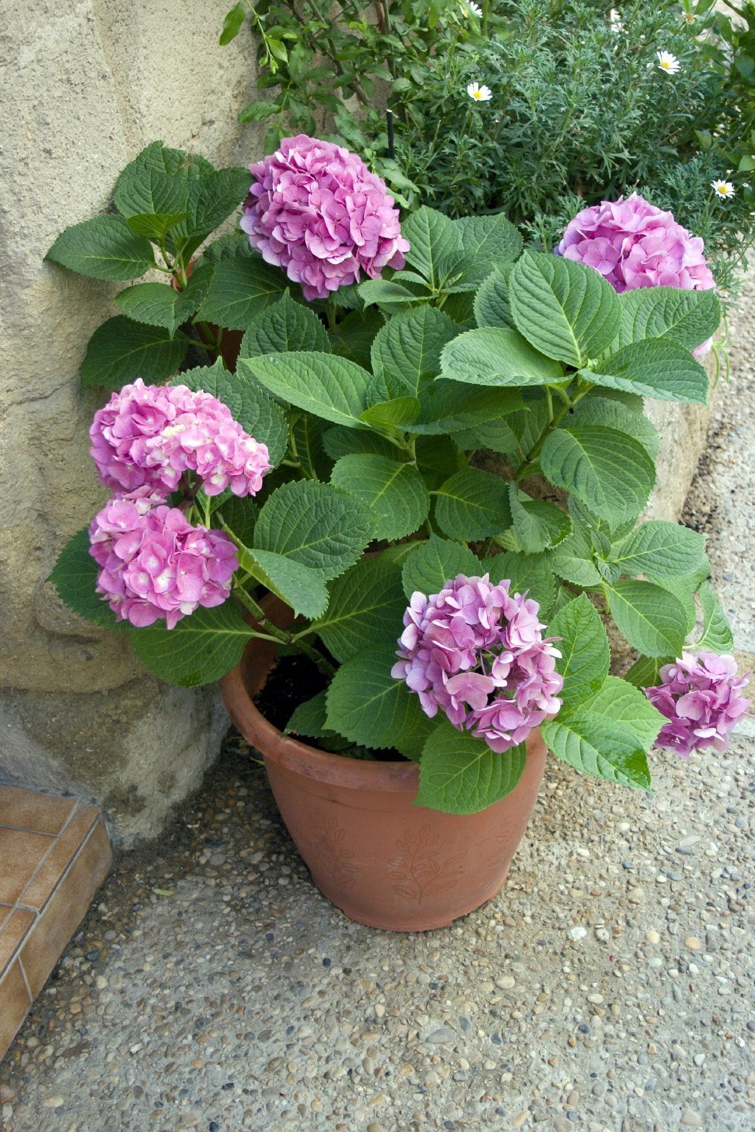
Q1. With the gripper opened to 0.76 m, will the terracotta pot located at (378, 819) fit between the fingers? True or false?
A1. True

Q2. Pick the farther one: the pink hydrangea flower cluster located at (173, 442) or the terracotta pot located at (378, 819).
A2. The terracotta pot

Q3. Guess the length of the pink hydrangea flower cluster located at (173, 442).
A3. About 0.15 m

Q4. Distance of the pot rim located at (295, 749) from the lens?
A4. About 1.58 m

